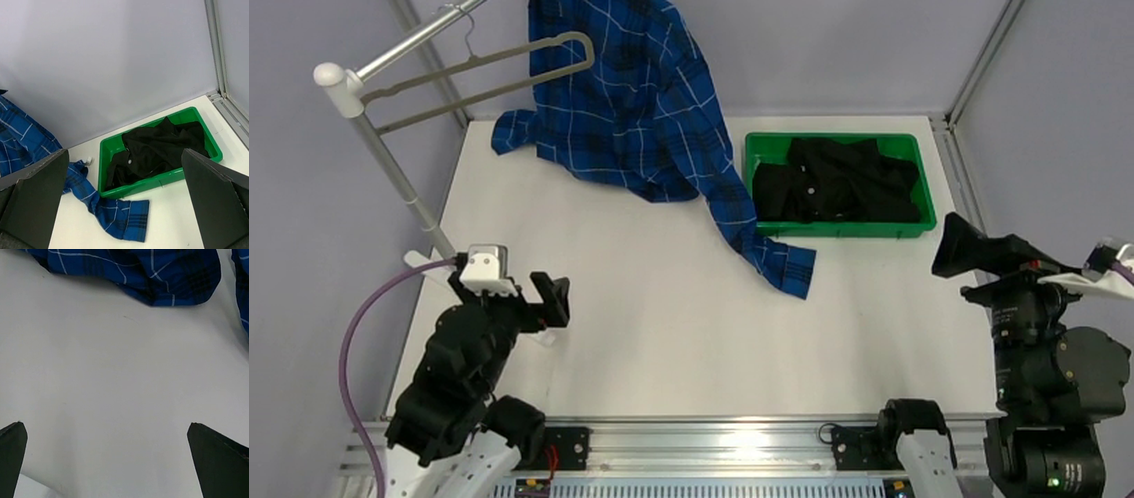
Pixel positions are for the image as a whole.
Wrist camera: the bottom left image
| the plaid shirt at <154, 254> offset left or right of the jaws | Right 6.7 centimetres. |
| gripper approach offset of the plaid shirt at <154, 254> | 37.5 centimetres. |
